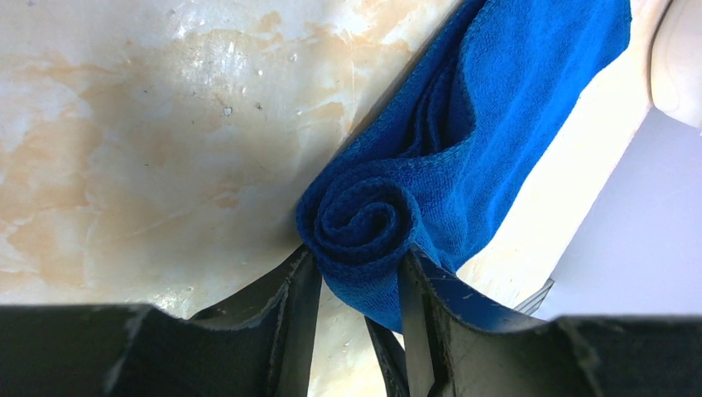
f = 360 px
[INFO] the roll located at (365, 224) distance from the point at (127, 217) (metres): 0.075
[INFO] 3D distance between the point at (82, 340) and the point at (120, 284) (metres): 0.082
[INFO] the roll located at (365, 224) z-depth (metres): 0.133
[INFO] camera range to the point at (82, 340) (metres): 0.032
[INFO] the point at (634, 141) camera depth (metres): 0.631
[INFO] the point at (483, 64) depth from viewpoint (metres): 0.155
[INFO] spatial distance the point at (634, 141) to the point at (301, 65) (metres): 0.735
[INFO] estimated depth of the point at (365, 34) (metres): 0.118
